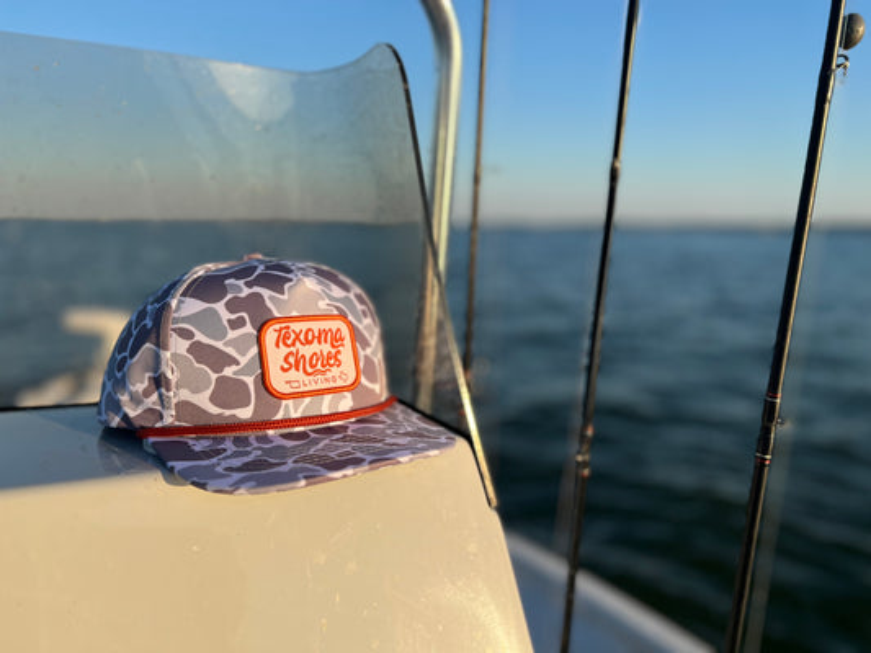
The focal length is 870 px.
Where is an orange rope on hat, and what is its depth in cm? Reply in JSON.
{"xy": [260, 423], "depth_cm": 57.3}
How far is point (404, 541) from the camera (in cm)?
55.3
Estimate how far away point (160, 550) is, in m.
0.502
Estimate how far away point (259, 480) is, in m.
0.516
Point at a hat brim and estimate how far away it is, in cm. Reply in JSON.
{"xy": [301, 451], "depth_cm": 55.7}
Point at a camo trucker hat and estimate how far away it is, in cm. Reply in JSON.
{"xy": [262, 379], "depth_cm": 57.1}
